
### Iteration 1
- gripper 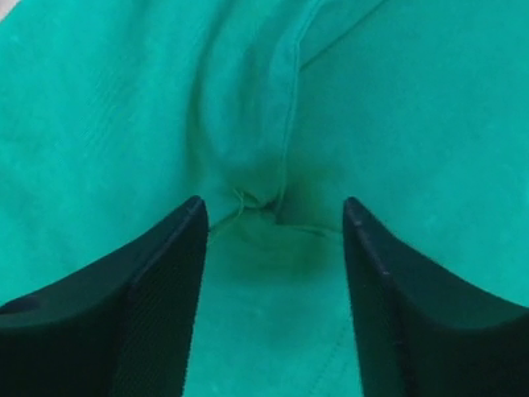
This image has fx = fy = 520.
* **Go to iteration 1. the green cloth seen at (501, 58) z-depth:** 16.2 cm

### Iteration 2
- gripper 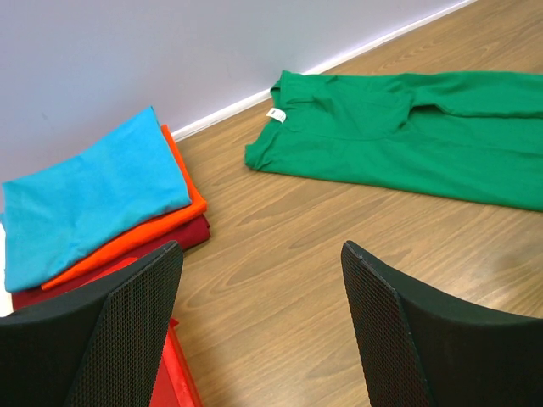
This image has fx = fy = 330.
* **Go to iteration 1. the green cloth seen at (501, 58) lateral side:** right
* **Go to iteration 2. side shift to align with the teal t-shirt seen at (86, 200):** left: 25.9 cm
